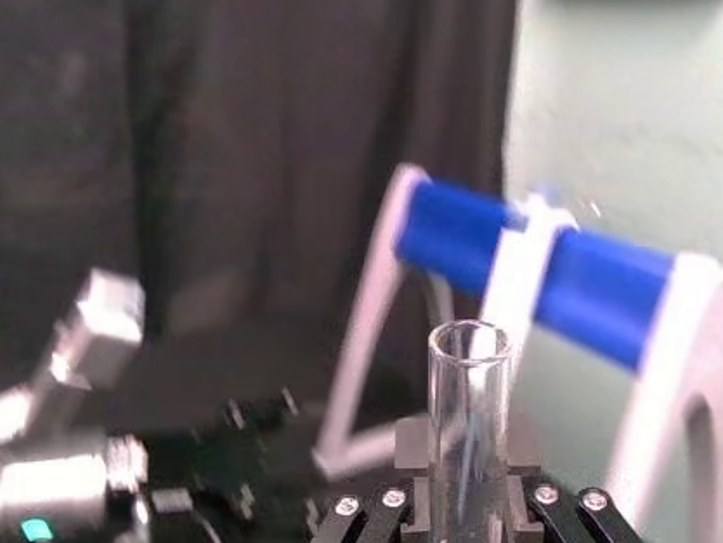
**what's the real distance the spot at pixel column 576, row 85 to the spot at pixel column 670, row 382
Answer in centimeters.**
59.4 cm.

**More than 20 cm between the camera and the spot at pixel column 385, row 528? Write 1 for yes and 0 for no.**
0

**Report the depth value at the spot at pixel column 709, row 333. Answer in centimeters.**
36.8 cm.

